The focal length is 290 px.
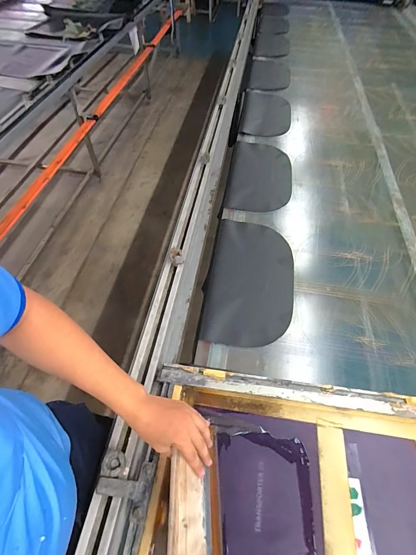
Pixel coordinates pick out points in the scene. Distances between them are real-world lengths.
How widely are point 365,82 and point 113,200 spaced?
1.615 metres

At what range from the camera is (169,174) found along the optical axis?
2.159 m

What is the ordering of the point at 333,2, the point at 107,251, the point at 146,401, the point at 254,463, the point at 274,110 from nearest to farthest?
1. the point at 146,401
2. the point at 254,463
3. the point at 274,110
4. the point at 107,251
5. the point at 333,2

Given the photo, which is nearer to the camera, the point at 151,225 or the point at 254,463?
the point at 254,463

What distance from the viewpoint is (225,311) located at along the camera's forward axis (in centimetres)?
73.0

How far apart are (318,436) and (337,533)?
0.452ft

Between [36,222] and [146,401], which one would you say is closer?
[146,401]

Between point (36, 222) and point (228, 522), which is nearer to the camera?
point (228, 522)

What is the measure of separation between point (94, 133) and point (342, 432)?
8.605 feet

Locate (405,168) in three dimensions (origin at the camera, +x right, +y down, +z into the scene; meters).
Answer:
(0.733, -0.403, 1.080)

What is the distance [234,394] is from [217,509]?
7.54 inches

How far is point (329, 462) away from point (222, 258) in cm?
52.8

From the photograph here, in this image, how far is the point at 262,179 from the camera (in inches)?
41.62

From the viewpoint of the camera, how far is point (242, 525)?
0.484 meters

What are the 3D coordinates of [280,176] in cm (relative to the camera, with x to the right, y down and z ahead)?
(26.1, -36.6, 105.5)

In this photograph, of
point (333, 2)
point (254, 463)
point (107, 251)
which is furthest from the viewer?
point (333, 2)

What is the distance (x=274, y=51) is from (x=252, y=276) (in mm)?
1536

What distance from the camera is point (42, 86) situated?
53.10 inches

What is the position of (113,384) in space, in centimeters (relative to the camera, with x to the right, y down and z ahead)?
(-14.1, 16.1, 43.7)

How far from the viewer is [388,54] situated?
160.2cm

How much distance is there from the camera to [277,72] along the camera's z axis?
58.57 inches

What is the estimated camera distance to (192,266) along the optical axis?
0.813 m

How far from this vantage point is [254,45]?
1.775 metres
